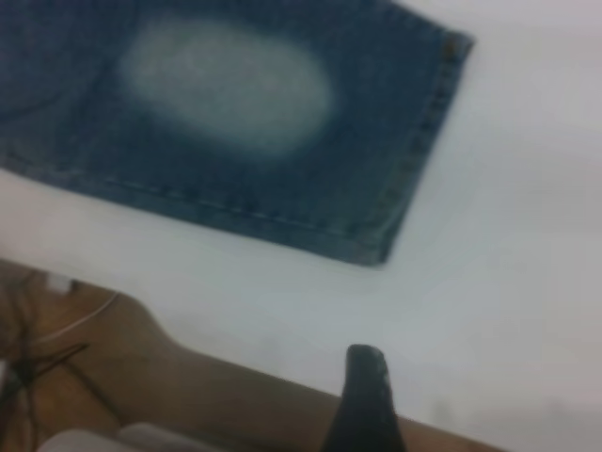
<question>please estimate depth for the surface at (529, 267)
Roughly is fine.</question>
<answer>369 millimeters</answer>
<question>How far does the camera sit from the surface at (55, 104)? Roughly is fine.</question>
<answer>472 millimeters</answer>
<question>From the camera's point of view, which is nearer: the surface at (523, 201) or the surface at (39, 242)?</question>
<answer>The surface at (523, 201)</answer>
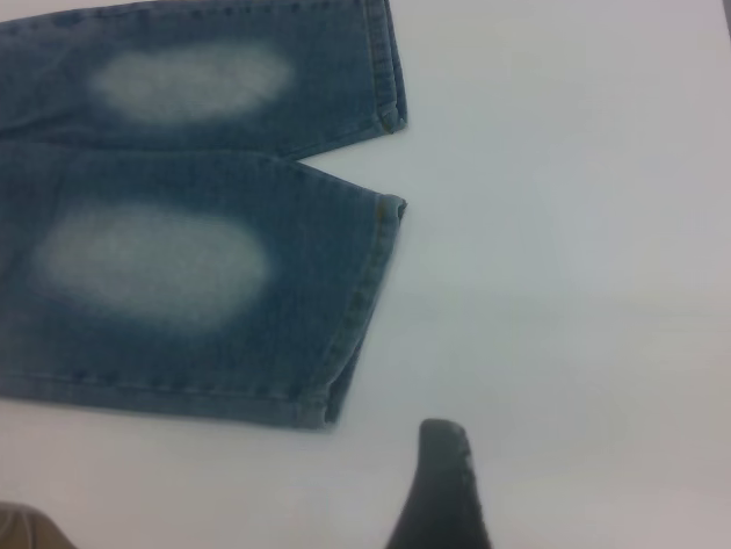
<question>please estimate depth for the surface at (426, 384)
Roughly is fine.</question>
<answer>439 millimeters</answer>
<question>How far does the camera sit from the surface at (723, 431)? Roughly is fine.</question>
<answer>411 millimeters</answer>
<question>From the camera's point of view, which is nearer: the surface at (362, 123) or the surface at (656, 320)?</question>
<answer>The surface at (656, 320)</answer>
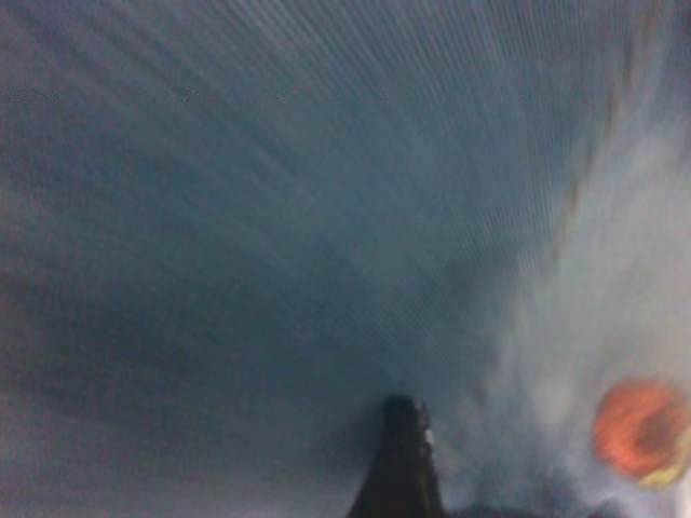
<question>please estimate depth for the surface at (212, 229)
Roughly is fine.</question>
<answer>88 millimeters</answer>
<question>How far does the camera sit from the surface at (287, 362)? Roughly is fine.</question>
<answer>104 millimeters</answer>
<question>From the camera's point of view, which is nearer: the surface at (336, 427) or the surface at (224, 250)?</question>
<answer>The surface at (224, 250)</answer>
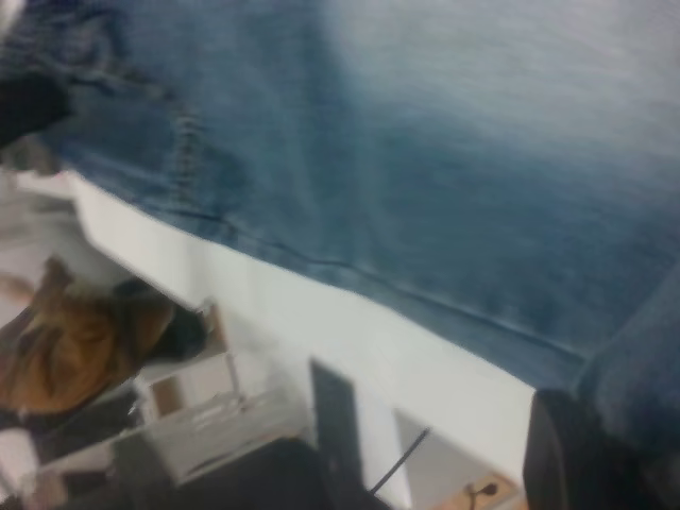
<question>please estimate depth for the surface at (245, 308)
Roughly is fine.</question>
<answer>452 millimeters</answer>
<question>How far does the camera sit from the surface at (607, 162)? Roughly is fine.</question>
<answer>174 millimeters</answer>
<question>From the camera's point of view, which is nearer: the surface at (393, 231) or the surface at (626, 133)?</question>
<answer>The surface at (626, 133)</answer>
